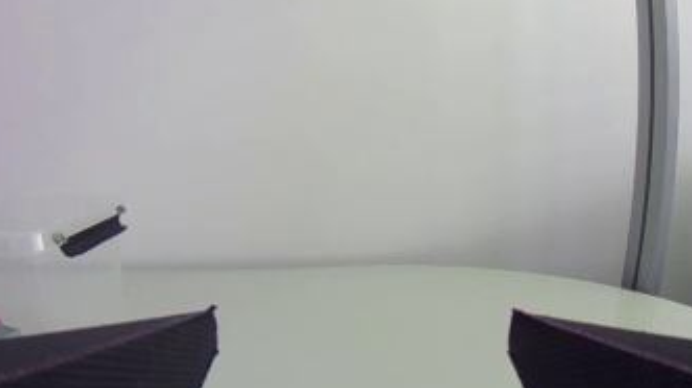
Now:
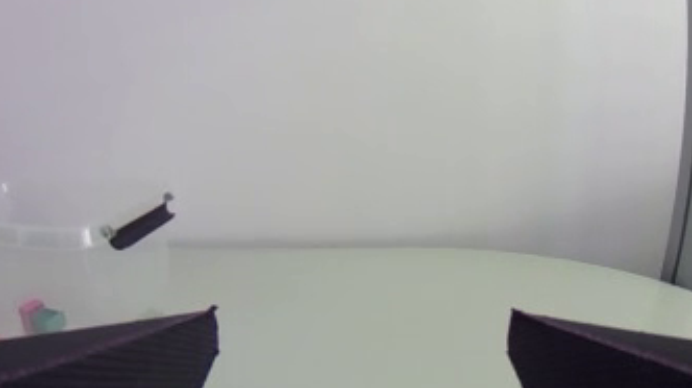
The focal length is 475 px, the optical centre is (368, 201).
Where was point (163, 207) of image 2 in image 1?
[116, 219]
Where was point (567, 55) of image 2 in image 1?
[520, 69]
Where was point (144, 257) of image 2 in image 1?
[98, 276]
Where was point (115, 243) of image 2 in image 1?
[67, 250]
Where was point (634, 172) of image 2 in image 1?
[591, 183]
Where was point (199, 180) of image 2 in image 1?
[155, 201]
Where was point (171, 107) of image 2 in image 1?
[128, 127]
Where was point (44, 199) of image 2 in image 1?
[1, 214]
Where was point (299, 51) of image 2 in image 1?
[253, 70]
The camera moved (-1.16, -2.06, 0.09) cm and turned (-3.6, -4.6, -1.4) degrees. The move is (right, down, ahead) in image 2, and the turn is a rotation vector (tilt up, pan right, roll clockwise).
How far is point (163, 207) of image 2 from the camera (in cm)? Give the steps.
Same point in image 1: (116, 219)
Lens distortion: too large to triangulate
Estimated depth ≈ 42.8 cm
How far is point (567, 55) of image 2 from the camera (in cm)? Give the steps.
Same point in image 1: (520, 69)
Lens distortion: too large to triangulate
Estimated depth ≈ 77.1 cm
